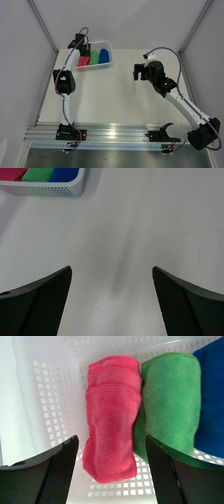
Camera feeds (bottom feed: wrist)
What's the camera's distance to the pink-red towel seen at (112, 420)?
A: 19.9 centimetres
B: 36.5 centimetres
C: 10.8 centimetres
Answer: A
